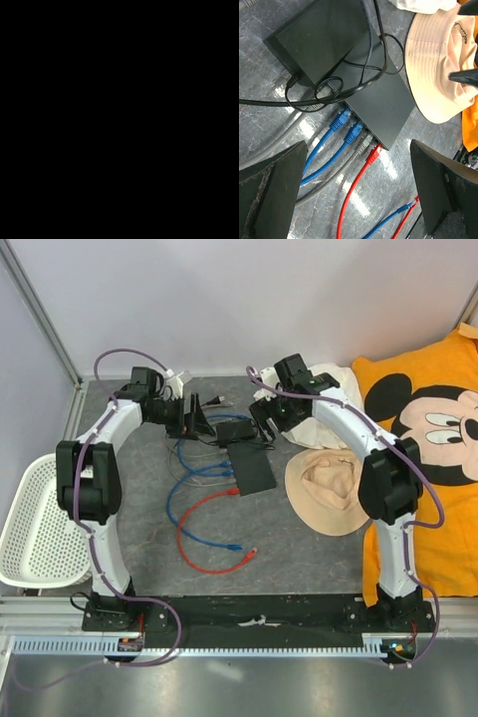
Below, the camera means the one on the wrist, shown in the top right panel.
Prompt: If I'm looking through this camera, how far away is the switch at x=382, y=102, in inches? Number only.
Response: 11.2

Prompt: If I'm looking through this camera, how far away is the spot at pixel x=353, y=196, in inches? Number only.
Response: 12.2

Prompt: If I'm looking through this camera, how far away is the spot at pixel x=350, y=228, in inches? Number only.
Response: 12.4

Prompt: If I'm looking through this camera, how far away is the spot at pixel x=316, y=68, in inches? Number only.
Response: 7.6

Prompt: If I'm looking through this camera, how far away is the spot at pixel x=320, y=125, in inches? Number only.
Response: 9.8

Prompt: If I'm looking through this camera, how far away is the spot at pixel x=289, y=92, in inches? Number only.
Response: 8.5

